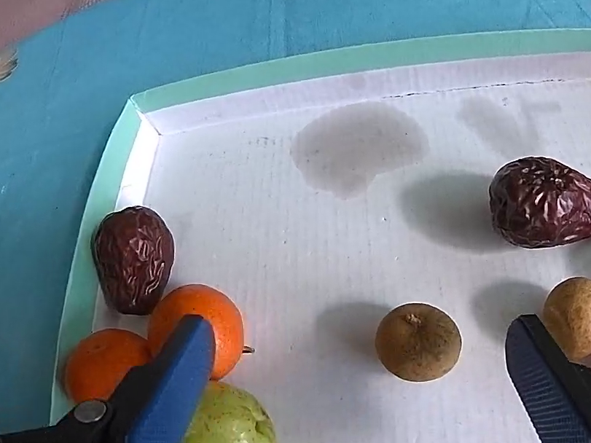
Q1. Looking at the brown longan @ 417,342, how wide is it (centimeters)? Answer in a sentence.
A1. The brown longan @ 417,342 is approximately 2.7 centimeters in width.

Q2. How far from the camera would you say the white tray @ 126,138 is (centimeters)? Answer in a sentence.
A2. Relative to the camera, the white tray @ 126,138 sits at a depth of 20.2 centimeters.

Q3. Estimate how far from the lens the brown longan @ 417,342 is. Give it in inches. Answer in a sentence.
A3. The brown longan @ 417,342 is at a depth of 5.1 inches.

